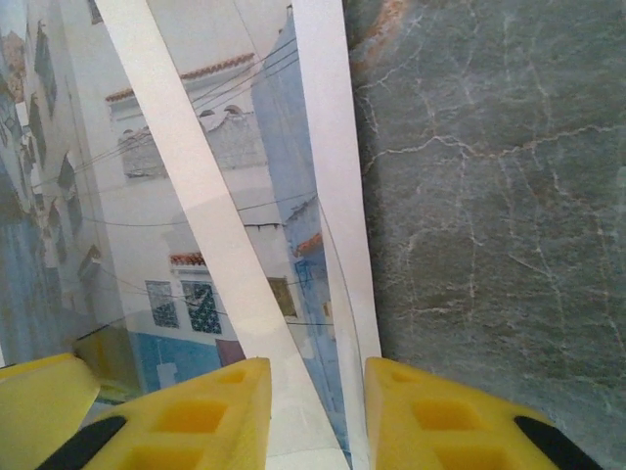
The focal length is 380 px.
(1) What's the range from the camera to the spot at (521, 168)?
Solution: 9.0 cm
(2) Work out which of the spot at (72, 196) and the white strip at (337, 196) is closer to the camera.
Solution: the white strip at (337, 196)
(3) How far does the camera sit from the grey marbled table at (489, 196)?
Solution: 9.4 cm
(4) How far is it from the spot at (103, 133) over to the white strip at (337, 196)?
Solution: 11.7 cm
